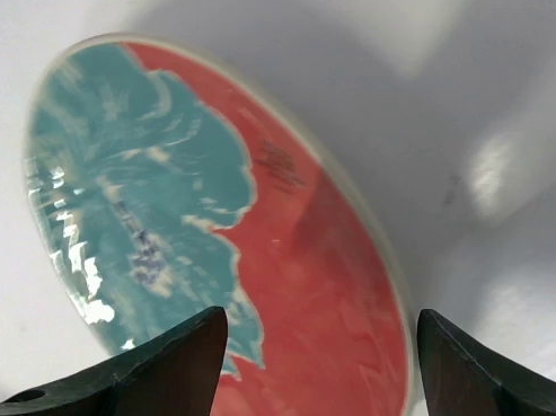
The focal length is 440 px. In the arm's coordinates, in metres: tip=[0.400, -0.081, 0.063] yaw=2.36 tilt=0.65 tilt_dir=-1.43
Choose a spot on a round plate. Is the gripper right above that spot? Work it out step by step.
Round plate: pixel (181, 197)
Where the gripper would land: (344, 296)
Error right in the picture ≈ -0.082 m
Error up in the picture ≈ 0.023 m
Picture right, in the arm's axes = (cos(yaw), sin(yaw)) = (cos(2.36), sin(2.36)) = (-0.710, 0.704)
Picture up, in the arm's axes = (-sin(yaw), cos(yaw)) = (-0.704, -0.710)
Move = error right · picture right + error up · picture up = -0.082 · (-0.710, 0.704) + 0.023 · (-0.704, -0.710) = (0.042, -0.074) m
Goal = tip + move = (0.400, -0.081) + (0.042, -0.074) = (0.442, -0.155) m
Length of the move = √(0.042² + (-0.074)²) = 0.085 m
Lined up (within 0.02 m)? 0.085 ≥ 0.02, so no
